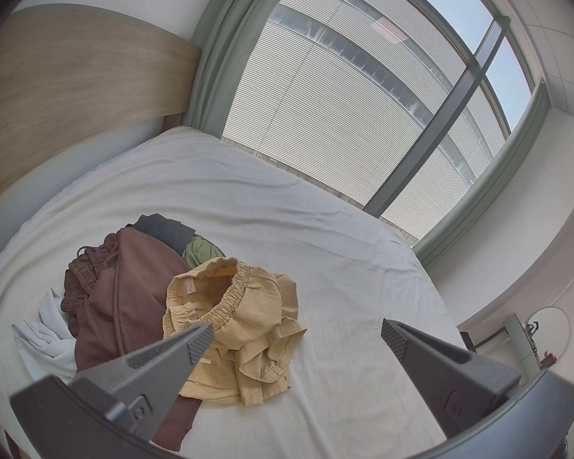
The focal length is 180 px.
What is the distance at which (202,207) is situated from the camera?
521mm

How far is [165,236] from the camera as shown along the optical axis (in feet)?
1.101

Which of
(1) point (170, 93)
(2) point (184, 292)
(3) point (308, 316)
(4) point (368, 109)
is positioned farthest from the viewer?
(4) point (368, 109)

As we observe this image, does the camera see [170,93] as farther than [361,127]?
No

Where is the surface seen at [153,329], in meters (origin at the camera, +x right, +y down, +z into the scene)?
(-0.201, 0.147, 0.210)

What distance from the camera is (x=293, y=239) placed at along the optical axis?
62.9 centimetres

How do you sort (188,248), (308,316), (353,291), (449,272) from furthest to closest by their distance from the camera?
(449,272) > (353,291) > (308,316) > (188,248)

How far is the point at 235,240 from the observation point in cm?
49.6

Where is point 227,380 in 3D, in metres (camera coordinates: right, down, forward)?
(-0.102, 0.250, 0.234)

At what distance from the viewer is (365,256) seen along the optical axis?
808mm

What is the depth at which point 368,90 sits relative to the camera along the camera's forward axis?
972 mm

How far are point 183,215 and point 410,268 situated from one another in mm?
1265

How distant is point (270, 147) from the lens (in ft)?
3.961

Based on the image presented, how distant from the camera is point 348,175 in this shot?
54.16 inches

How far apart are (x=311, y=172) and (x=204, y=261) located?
1166 mm

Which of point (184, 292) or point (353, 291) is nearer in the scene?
point (184, 292)

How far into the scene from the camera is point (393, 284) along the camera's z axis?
0.750 metres

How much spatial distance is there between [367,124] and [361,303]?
47.85 inches

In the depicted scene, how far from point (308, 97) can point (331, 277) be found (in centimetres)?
111.5

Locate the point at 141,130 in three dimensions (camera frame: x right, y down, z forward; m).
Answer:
(-0.661, -0.450, 0.620)

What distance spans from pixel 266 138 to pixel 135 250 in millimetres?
1131

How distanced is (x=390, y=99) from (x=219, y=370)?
163.9cm

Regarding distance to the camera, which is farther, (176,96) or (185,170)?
(176,96)
